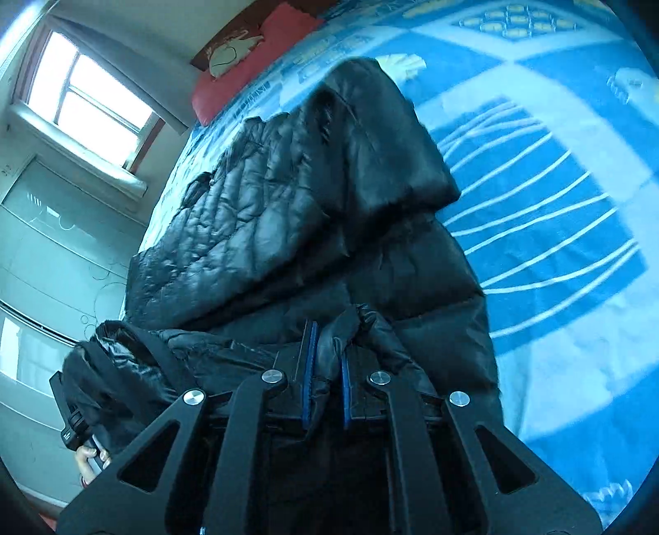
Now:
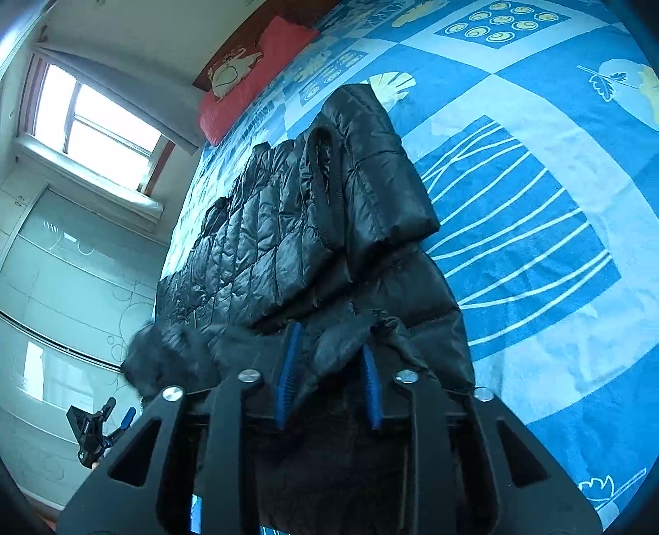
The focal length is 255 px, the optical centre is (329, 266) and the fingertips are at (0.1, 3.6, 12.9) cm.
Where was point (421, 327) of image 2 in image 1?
[436, 313]
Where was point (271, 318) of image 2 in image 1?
[245, 295]
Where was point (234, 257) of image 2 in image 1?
[211, 229]
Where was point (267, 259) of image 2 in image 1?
[246, 229]
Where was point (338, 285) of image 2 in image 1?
[330, 260]
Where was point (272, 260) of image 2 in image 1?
[251, 231]
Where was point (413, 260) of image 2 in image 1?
[426, 232]
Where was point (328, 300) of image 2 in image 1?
[317, 278]
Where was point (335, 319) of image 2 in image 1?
[324, 301]
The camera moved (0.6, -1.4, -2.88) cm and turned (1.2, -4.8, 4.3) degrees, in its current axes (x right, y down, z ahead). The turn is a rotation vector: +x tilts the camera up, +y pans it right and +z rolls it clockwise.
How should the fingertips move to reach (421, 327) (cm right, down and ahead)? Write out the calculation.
In image 1: (436, 313)
Lens distortion: small
With the camera's turn undone = (436, 313) rotated by (-1.2, 4.8, -4.3) degrees = (466, 311)
Parallax in x = 466 − 421 = 45 px
Pixels from centre = 466 − 329 = 137 px
Depth = (focal length × move right − pixels from centre × move ahead) ÷ parallax = (255 × 0.6 − 137 × (-2.88)) ÷ 45 = (153 − (-394.56)) ÷ 45 = 547.56 ÷ 45 = 12.2 cm
Right of the camera ≈ 4.7 cm
Down from the camera ≈ 3.1 cm
From the fingertips = (right, down, depth) − fingertips = (4.7, 3.1, 12.2) − (0.1, 3.6, 12.9) = (4.6, -0.5, -0.7) cm
Between the fingers? maybe
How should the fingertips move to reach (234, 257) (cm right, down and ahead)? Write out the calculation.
In image 1: (211, 229)
Lens distortion: too large to triangulate
Depth ≈ 26.9 cm
Right of the camera ≈ -10.5 cm
Down from the camera ≈ -1.0 cm
From the fingertips = (right, down, depth) − fingertips = (-10.5, -1.0, 26.9) − (0.1, 3.6, 12.9) = (-10.6, -4.6, 14.0) cm
Between the fingers? no
